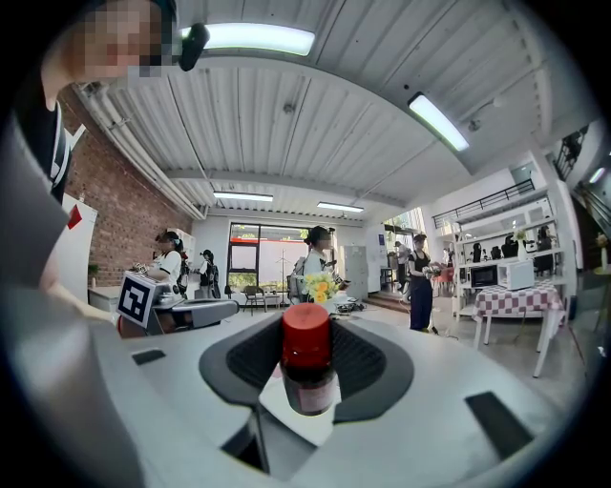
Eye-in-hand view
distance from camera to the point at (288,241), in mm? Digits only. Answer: 4435
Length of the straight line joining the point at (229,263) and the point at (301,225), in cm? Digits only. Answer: 251
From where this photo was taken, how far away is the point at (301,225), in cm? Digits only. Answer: 461
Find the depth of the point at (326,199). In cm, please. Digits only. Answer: 375
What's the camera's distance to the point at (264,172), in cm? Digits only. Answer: 258
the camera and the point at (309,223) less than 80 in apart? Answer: no
